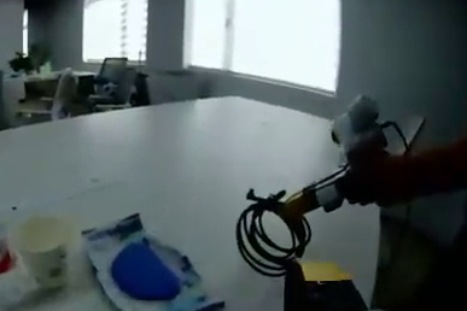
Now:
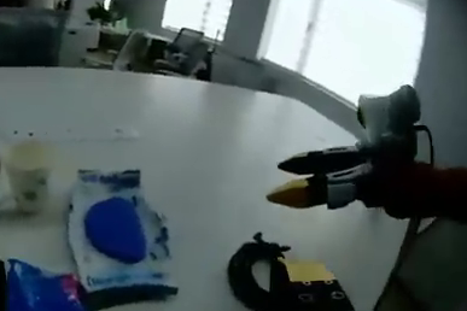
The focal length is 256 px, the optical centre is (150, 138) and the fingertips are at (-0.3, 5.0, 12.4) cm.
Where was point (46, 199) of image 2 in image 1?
[67, 269]
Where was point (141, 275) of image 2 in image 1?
[189, 304]
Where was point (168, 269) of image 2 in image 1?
[207, 290]
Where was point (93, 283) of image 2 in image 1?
out of view
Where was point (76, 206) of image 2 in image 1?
[99, 267]
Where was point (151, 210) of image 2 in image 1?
[164, 245]
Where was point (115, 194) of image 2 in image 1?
[126, 242]
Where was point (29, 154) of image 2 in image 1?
[42, 233]
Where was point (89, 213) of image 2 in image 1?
[114, 269]
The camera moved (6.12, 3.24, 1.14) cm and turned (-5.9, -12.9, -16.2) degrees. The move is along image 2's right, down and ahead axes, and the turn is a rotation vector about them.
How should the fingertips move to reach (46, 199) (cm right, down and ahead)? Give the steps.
Same point in image 1: (67, 269)
Lens distortion: too large to triangulate
Estimated depth ≈ 32.3 cm
Right of the camera ≈ -14.2 cm
Down from the camera ≈ 8.3 cm
From the fingertips = (right, down, depth) - fingertips = (-14.2, 8.3, 32.3) - (-0.3, 5.0, 12.4) = (-13.9, 3.3, 19.9) cm
Would the fingertips close on that exact spot? no
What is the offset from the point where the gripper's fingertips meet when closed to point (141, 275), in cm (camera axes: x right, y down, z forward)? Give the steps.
Same point in image 1: (189, 304)
Lens distortion: noticeable, but triangulation still works here
Without the rotation = (189, 304) rotated by (5.9, 12.9, 16.2) degrees = (201, 287)
Shift in x = 201 - 141 = 60 px
Pixels from centre = 201 - 150 = 51 px
Depth = (focal length · move right - pixels from centre · move ahead) / shift = (256 · 6.12 - 51 · 1.14) / 60 = (1566.72 - 58.14) / 60 = 1508.58 / 60 = 25.1 cm
Right of the camera ≈ -0.9 cm
Down from the camera ≈ 14.9 cm
From the fingertips = (right, down, depth) - fingertips = (-0.9, 14.9, 25.1) - (-0.3, 5.0, 12.4) = (-0.6, 9.9, 12.7) cm
Would the fingertips close on that exact spot? no
